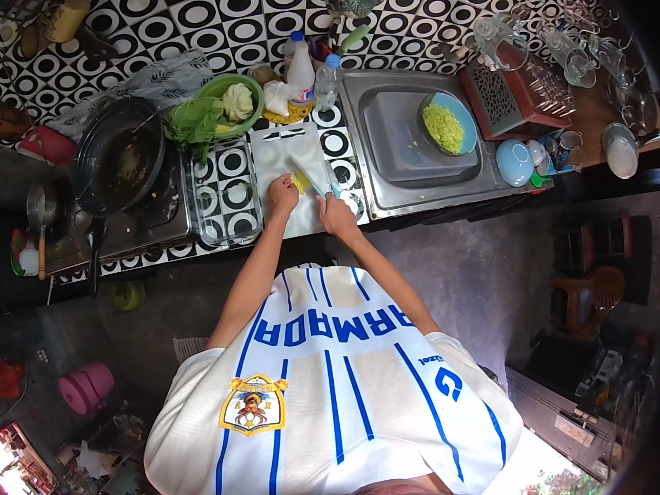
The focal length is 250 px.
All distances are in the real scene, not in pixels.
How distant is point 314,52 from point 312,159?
31.7 cm

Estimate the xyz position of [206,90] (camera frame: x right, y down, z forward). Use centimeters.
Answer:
(-33.9, -44.4, 55.3)

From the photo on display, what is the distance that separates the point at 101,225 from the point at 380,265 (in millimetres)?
630

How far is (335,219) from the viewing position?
1.962 feet

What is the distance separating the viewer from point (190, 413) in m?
0.174

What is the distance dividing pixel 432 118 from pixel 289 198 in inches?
19.81

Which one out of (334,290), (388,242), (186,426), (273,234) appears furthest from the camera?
(388,242)

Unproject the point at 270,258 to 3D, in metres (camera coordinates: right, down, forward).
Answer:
(-0.118, 0.023, 0.495)

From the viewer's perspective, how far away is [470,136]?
26.40 inches

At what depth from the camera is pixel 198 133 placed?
0.495 m

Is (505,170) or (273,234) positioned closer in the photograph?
(273,234)

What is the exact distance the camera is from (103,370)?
118.7cm

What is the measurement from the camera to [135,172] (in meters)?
0.484

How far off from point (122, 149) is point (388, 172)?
790mm

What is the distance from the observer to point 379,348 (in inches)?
11.43

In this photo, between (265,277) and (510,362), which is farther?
(510,362)

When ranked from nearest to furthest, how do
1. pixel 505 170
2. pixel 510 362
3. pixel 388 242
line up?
pixel 505 170, pixel 388 242, pixel 510 362

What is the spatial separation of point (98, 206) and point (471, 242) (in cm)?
209.2

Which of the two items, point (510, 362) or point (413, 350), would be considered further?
point (510, 362)

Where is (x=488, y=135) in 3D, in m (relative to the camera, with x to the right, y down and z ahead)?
(0.609, -0.407, 0.748)

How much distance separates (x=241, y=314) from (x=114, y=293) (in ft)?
4.458

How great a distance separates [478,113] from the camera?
747 mm

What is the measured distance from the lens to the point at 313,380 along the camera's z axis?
239 millimetres
